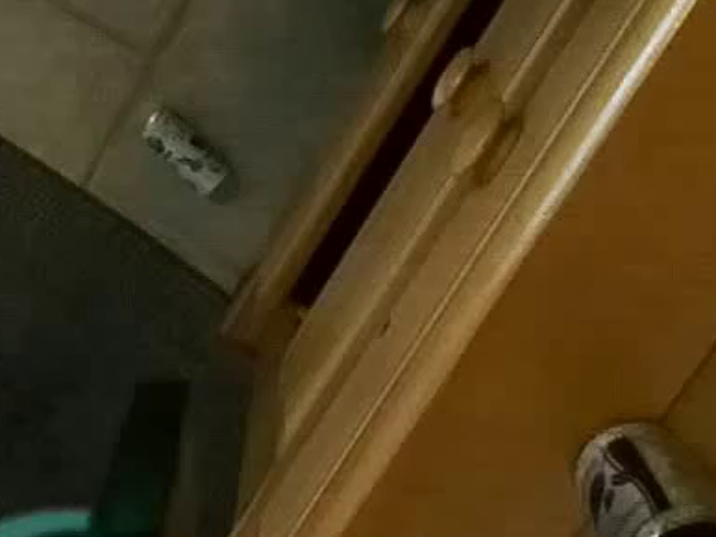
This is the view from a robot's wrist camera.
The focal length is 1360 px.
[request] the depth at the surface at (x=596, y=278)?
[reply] 503 mm.
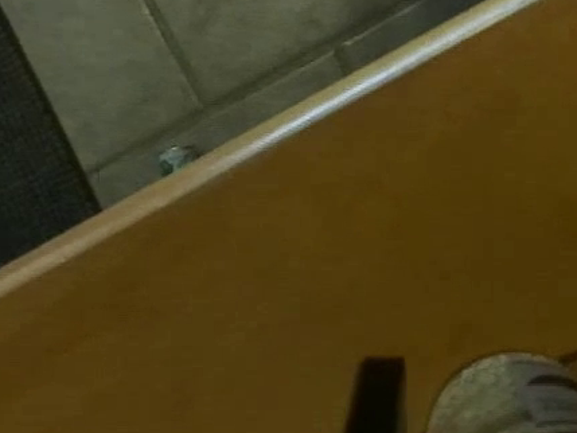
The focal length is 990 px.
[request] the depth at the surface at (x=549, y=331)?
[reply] 237 mm.
